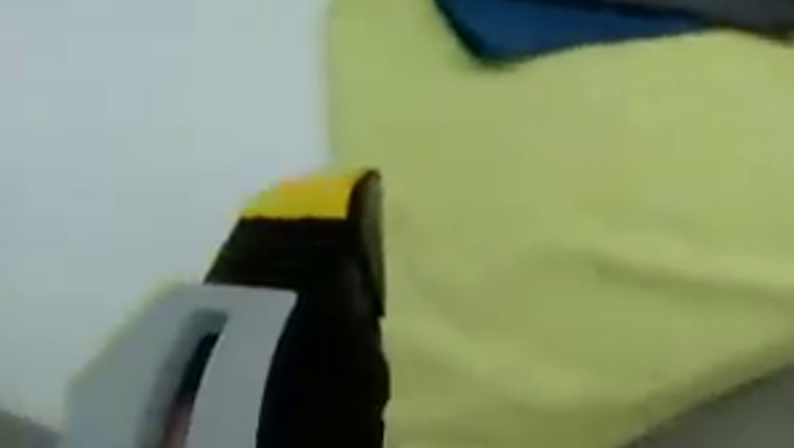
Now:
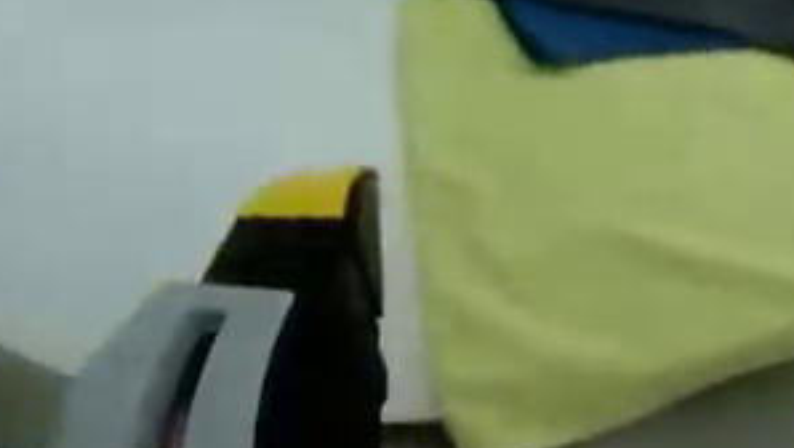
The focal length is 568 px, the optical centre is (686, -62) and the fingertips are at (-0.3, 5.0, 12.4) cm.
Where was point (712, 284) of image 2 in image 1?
[685, 298]
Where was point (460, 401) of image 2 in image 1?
[414, 443]
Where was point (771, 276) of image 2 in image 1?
[749, 285]
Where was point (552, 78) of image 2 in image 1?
[497, 75]
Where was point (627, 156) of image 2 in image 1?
[585, 158]
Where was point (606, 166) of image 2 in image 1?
[561, 172]
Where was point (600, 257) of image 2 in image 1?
[560, 276]
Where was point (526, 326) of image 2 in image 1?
[481, 359]
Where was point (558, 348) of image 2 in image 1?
[519, 380]
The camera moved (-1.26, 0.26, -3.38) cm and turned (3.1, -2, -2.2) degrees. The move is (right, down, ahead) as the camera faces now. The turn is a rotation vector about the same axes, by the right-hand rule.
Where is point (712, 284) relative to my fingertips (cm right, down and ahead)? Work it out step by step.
Match in image 1: (685, 298)
Lens distortion: large, but it has little effect on this depth
Corrected for the turn = (685, 298) rotated by (-3.1, 2, 2.2) degrees = (690, 343)
Disparity in y = 343 - 284 = 59 px
Pixels from centre = 343 - (-62) = 405 px
Depth = (focal length * move down - pixels from centre * move ahead) / disparity = (568 * 0.26 - 405 * (-3.38)) / 59 = (147.68 - (-1368.9)) / 59 = 1516.58 / 59 = 25.7 cm
Right of the camera ~ 1.4 cm
Down from the camera ~ 18.0 cm
Offset = (right, down, depth) - fingertips = (1.4, 18.0, 25.7) - (-0.3, 5.0, 12.4) = (1.7, 13.0, 13.3) cm
Between the fingers? no
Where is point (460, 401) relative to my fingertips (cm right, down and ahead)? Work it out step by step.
Match in image 1: (414, 443)
Lens distortion: too large to triangulate
Estimated depth ~ 14.7 cm
Right of the camera ~ -8.5 cm
Down from the camera ~ 17.4 cm
Offset = (right, down, depth) - fingertips = (-8.5, 17.4, 14.7) - (-0.3, 5.0, 12.4) = (-8.2, 12.4, 2.3) cm
Between the fingers? no
